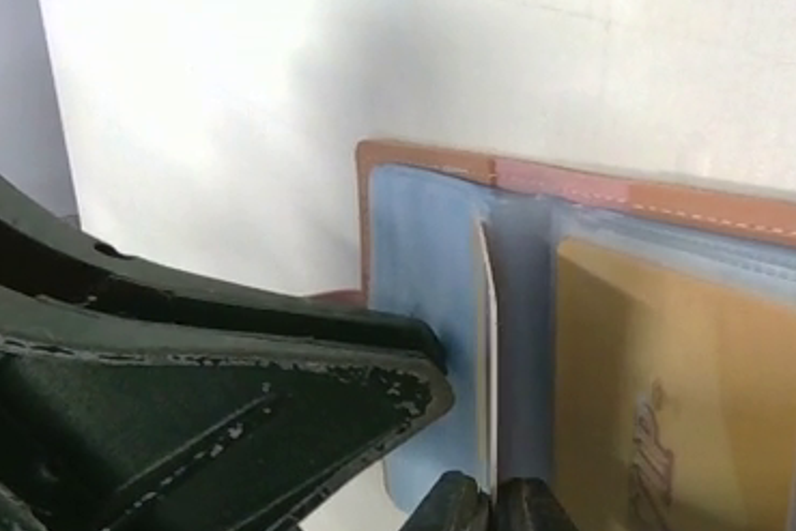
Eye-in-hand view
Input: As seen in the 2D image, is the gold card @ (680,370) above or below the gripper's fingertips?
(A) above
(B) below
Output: A
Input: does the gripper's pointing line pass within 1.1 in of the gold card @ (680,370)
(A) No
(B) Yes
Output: A
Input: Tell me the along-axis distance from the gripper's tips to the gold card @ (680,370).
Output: 0.005 m.
